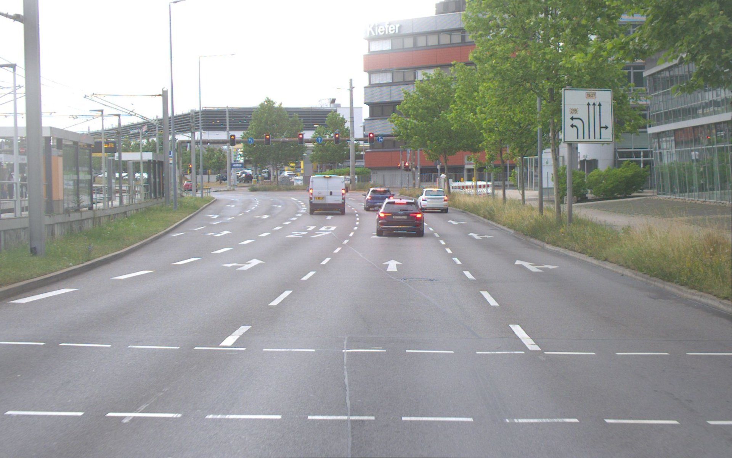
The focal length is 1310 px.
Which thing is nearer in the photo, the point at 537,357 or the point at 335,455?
the point at 335,455

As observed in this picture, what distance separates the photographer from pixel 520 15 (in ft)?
154

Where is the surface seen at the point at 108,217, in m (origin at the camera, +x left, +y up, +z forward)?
(9.50, 0.24, 48.69)

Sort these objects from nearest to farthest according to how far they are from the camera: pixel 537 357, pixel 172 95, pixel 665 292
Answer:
pixel 537 357
pixel 665 292
pixel 172 95

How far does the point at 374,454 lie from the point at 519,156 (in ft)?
225

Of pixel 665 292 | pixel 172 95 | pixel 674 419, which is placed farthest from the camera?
pixel 172 95

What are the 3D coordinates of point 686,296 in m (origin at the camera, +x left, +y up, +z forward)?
(-5.28, -1.17, 21.38)

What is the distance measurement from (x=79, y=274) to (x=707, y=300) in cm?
1138

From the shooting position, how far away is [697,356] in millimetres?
13347

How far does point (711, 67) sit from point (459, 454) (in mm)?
17974

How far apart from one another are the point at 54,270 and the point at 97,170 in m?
23.9

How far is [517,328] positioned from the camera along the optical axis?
52.3 feet

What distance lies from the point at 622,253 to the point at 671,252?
4885 millimetres

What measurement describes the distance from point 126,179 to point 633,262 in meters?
33.1

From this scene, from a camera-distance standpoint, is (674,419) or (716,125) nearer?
(674,419)

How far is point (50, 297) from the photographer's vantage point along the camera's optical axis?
63.8ft

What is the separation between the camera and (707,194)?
70275 mm

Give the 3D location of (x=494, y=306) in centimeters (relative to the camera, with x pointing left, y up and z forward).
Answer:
(-190, -119, 1900)

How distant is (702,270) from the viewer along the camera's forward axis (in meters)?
21.4

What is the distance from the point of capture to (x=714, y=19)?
20.7 meters

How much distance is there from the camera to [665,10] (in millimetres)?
22932

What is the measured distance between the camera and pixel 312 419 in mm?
9335

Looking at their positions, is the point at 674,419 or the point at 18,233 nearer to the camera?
the point at 674,419
